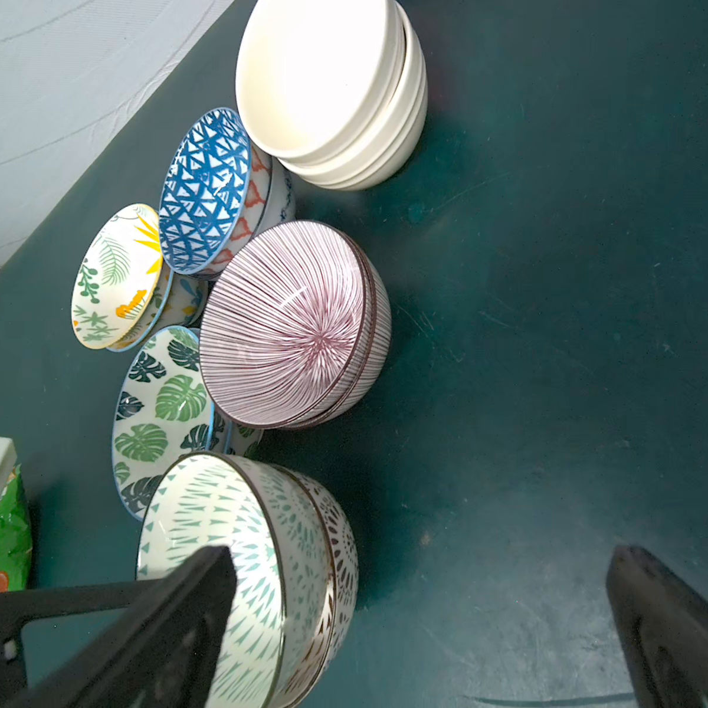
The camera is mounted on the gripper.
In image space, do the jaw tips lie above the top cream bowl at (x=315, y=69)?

no

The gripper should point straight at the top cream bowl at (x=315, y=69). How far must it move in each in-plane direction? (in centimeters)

6.4 to the left; 12.5 up

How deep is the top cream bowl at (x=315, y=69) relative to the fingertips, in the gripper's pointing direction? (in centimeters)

25.6

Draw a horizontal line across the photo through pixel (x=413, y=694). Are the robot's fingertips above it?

yes

